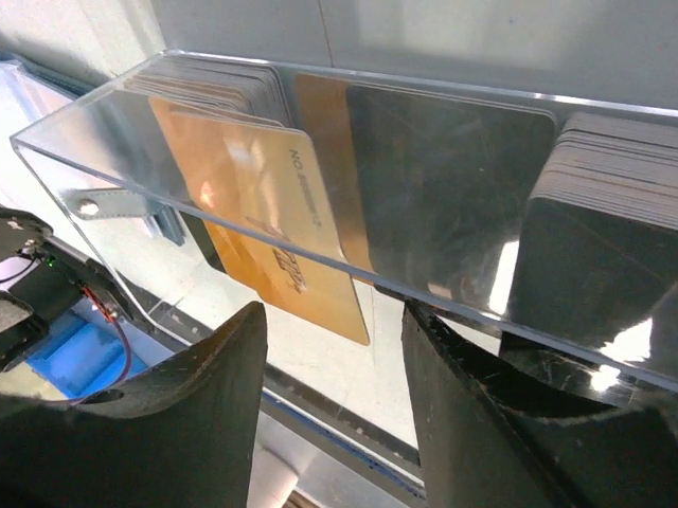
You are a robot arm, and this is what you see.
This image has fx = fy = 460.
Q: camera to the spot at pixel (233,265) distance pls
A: around 18.1 centimeters
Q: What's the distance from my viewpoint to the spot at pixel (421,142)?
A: around 12.1 centimeters
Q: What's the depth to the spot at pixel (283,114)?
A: around 13.8 centimeters
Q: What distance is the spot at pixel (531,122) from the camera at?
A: around 10.3 centimeters
